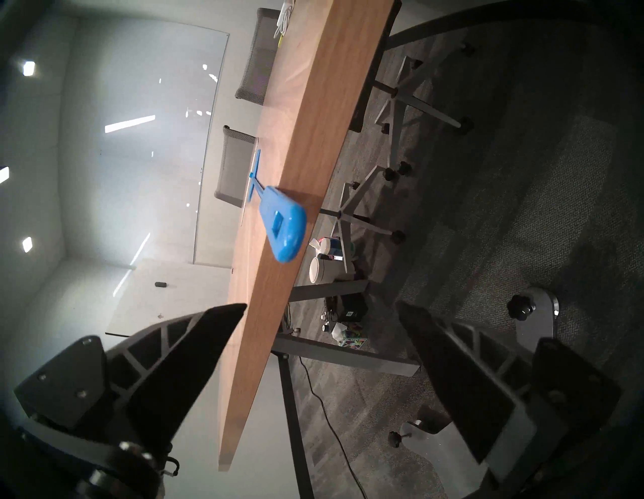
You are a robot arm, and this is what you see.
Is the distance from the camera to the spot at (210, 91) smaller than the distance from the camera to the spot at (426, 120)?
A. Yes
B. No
B.

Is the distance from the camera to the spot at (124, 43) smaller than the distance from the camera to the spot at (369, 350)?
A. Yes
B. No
B.

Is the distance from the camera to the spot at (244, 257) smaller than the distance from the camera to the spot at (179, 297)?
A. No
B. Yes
B.

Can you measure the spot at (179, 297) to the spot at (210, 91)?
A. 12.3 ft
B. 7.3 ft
B.

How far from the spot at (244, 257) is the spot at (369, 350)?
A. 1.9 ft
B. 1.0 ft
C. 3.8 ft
C.

